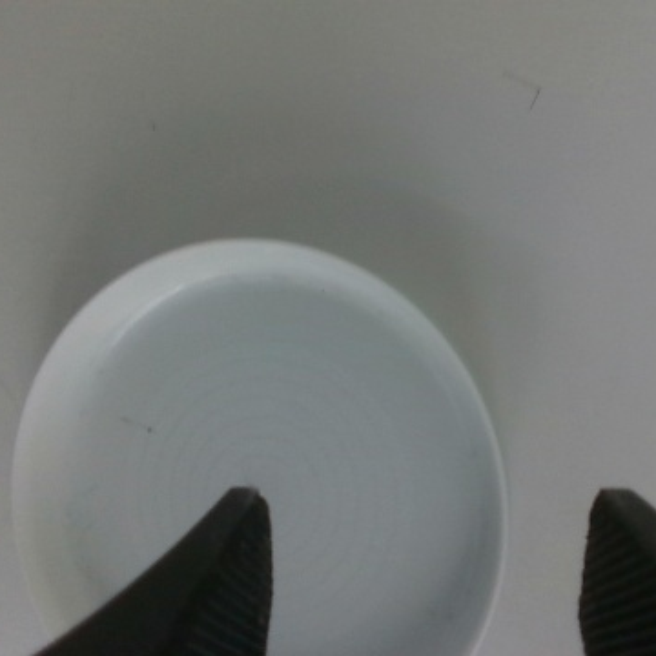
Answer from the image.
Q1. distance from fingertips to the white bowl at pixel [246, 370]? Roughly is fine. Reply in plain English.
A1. Distance from the fingertips to the white bowl at pixel [246, 370]: 8 in.

